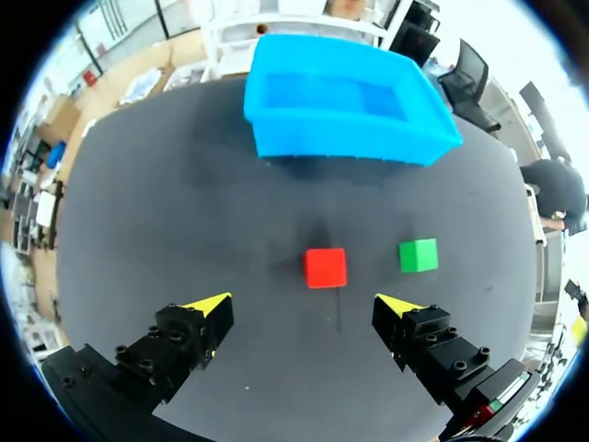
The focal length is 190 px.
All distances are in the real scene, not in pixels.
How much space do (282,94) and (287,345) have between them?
0.288 m

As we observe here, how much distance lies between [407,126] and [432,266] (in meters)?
0.135

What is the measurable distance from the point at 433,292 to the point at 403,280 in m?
0.051

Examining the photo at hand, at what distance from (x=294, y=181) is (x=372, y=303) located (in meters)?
0.144

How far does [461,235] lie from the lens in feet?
0.670

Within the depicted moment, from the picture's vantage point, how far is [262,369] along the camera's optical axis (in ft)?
0.486

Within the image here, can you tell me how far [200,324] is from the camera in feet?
0.212

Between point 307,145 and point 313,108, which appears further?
point 313,108

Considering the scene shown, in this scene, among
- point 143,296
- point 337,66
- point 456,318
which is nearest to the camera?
point 143,296

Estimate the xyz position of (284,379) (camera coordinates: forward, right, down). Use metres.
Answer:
(0.148, -0.018, 0.154)

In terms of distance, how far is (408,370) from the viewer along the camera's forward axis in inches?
6.25

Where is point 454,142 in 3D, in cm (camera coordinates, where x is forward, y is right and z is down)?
(14.7, 16.3, -8.9)

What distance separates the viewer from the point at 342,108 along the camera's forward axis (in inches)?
8.54

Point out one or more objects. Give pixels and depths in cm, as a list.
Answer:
- green cube (418, 255): 15.8 cm
- red cube (326, 266): 14.6 cm
- blue plastic box (345, 104): 21.9 cm

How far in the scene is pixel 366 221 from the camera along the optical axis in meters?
0.189

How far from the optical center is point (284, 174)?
0.191 m

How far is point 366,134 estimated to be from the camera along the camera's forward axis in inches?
6.26

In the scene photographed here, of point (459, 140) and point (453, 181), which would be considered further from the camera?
point (453, 181)
